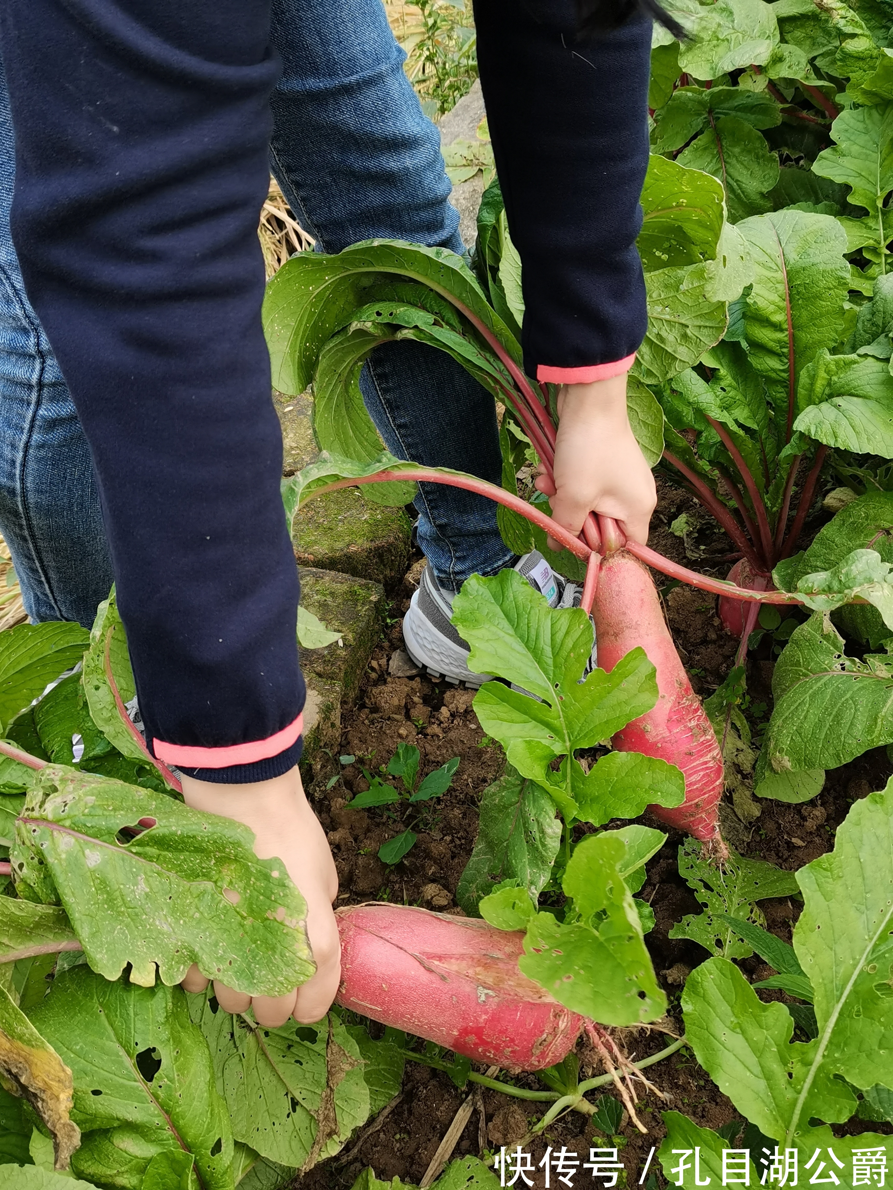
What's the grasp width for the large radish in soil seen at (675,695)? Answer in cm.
6.4 centimeters
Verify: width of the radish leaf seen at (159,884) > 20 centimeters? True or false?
false
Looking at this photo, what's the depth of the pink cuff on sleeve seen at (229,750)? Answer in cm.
79.0 centimeters
